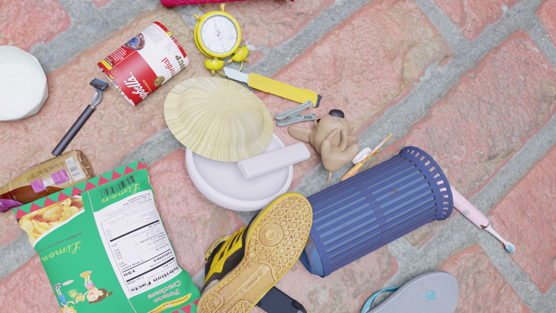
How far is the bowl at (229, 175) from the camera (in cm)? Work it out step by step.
Opposite edges: (187, 172), (293, 172)
True size parallel to the image plane ≈ 17.4 cm
Size in the image = 293 - 187 = 106 px
Focal length ≈ 400 px
Distance from the camera = focal length * true size / size in the image = 400 * 17.4 / 106 = 65.7 cm
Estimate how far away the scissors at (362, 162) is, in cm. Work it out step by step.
Opposite edges: (342, 181), (393, 133)
True size parallel to the image plane ≈ 12.3 cm
Size in the image = sqrt((393 - 342)^2 + (181 - 133)^2) = 70 px
Distance from the camera = focal length * true size / size in the image = 400 * 12.3 / 70 = 70.3 cm
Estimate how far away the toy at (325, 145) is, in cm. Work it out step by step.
Opposite edges: (288, 127), (329, 181)
True size parallel to the image plane ≈ 11.6 cm
Size in the image = sqrt((329 - 288)^2 + (181 - 127)^2) = 68 px
Distance from the camera = focal length * true size / size in the image = 400 * 11.6 / 68 = 68.2 cm
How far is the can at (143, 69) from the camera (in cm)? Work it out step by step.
Opposite edges: (114, 86), (176, 39)
True size parallel to the image plane ≈ 12.8 cm
Size in the image = sqrt((176 - 114)^2 + (86 - 39)^2) = 78 px
Distance from the camera = focal length * true size / size in the image = 400 * 12.8 / 78 = 65.6 cm
